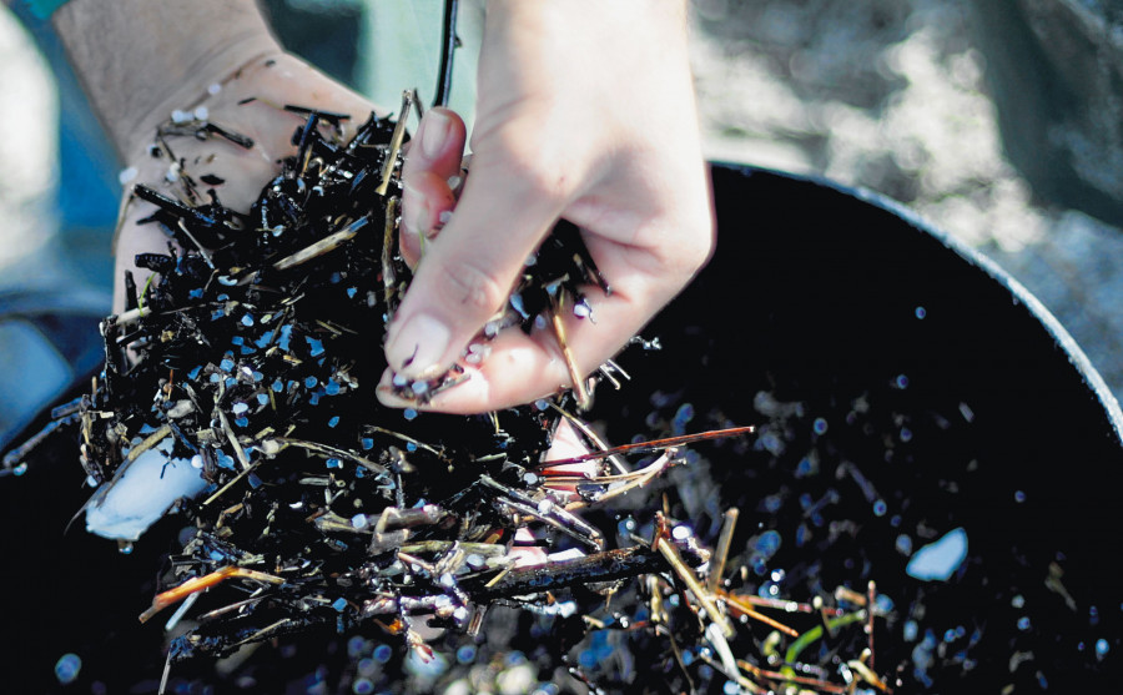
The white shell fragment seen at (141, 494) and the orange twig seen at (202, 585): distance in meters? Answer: 0.047
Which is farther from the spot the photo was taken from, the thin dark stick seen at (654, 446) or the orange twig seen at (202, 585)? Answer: thin dark stick
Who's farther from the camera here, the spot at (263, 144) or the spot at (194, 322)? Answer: spot at (263, 144)
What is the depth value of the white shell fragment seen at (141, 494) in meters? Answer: 0.258
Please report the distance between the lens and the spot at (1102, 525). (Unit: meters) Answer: 0.251
